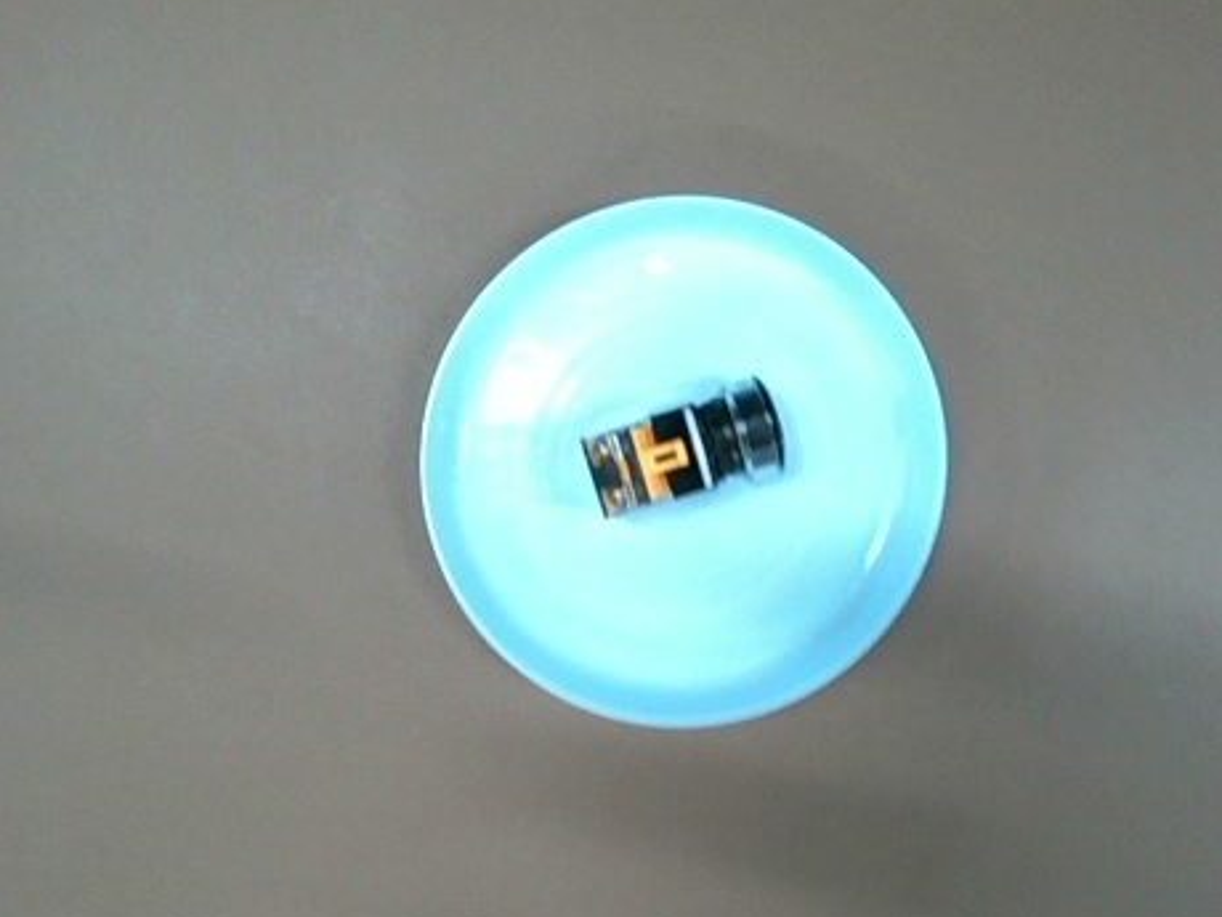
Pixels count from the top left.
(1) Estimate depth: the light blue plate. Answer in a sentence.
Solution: The distance between the camera and the light blue plate comes out to 15.1 in.
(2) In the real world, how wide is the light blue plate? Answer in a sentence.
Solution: From the image, the width of the light blue plate is estimated at 7.3 in.
